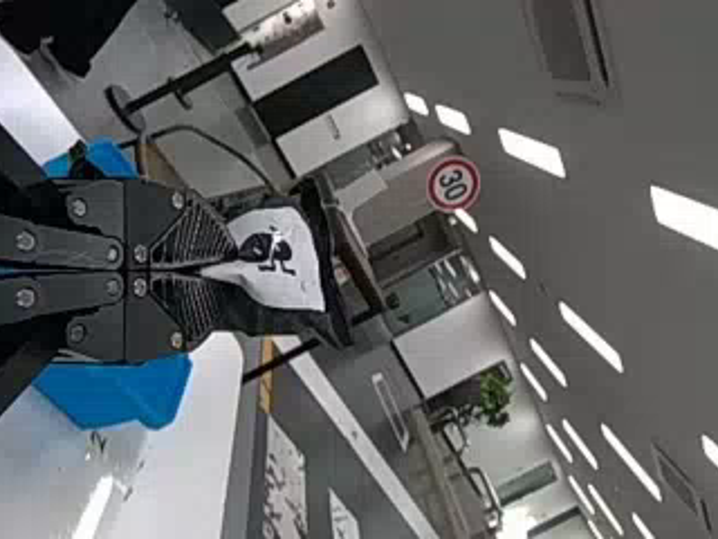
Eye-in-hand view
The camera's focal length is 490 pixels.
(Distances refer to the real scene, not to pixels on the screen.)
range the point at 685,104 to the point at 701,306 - 4.7 ft.
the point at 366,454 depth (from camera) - 14.9 ft.
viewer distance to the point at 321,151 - 28.2 ft.
